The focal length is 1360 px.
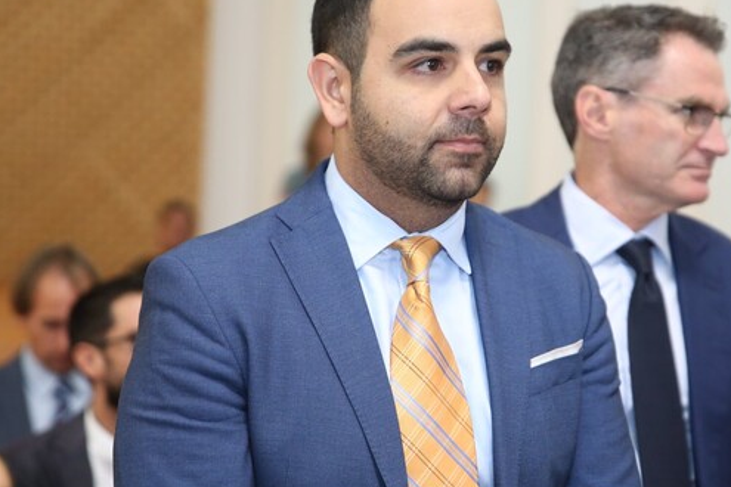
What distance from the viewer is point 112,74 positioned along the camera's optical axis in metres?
9.37

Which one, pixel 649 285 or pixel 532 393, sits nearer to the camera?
pixel 532 393

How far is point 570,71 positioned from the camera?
255 cm

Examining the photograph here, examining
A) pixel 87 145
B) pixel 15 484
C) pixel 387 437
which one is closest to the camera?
pixel 387 437

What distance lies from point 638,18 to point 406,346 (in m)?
1.07

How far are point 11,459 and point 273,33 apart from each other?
4.04 metres

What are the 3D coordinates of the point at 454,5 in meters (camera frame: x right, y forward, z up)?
(0.11, 1.65, 0.29)

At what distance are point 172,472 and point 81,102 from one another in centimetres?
806

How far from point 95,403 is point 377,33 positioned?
61.2 inches

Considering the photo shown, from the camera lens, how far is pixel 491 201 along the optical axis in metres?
5.38

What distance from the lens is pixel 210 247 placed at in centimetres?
162

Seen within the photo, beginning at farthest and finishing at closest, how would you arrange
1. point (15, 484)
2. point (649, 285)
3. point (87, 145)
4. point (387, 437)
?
point (87, 145)
point (15, 484)
point (649, 285)
point (387, 437)

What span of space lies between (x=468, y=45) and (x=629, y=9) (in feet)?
3.00

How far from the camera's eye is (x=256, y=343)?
1579 mm

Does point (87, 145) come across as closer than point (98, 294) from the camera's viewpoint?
No

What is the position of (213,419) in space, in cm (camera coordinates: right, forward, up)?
(-17, 155, -20)

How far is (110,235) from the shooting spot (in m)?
9.43

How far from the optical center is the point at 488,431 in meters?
1.68

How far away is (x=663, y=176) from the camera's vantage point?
7.78ft

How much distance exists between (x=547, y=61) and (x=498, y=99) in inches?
137

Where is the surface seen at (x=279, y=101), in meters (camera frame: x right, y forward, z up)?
(-0.41, 6.52, 0.68)

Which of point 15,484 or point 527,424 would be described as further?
point 15,484

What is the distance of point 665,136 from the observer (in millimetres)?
2396
